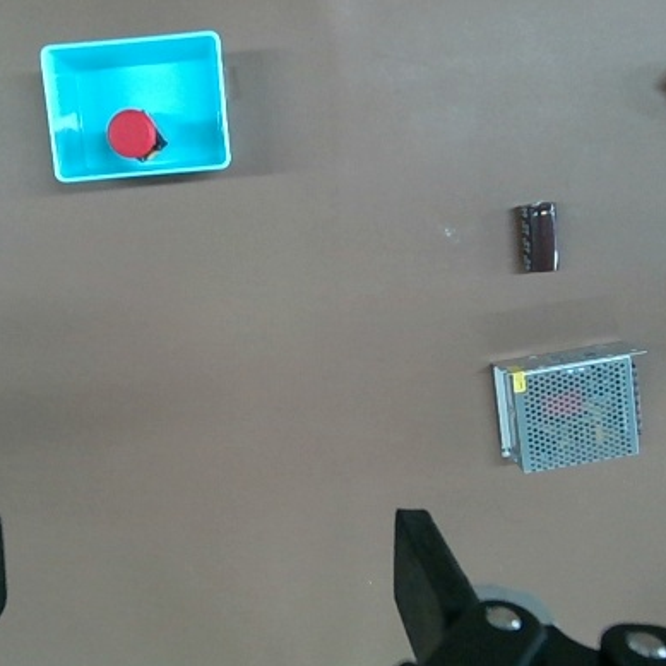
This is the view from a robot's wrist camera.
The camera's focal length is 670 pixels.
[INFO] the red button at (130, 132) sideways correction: Left by 8.1 cm
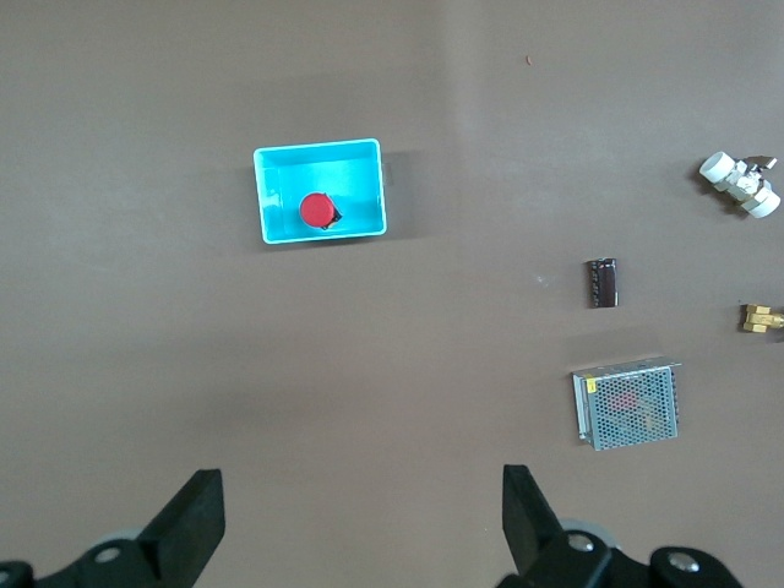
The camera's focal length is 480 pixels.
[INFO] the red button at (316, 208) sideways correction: Left by 8.0 cm
